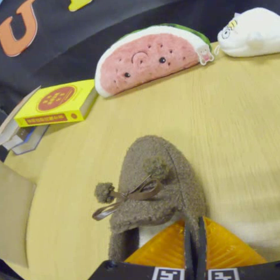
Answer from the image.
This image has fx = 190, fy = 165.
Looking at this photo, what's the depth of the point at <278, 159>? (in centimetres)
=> 15.5 centimetres
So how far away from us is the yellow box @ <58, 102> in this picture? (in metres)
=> 0.508 metres
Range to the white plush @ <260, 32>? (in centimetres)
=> 25.0 centimetres
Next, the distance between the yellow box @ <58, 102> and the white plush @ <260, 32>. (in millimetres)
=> 545 millimetres
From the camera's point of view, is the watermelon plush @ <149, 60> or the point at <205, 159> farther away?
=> the watermelon plush @ <149, 60>
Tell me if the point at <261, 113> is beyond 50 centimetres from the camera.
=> nope
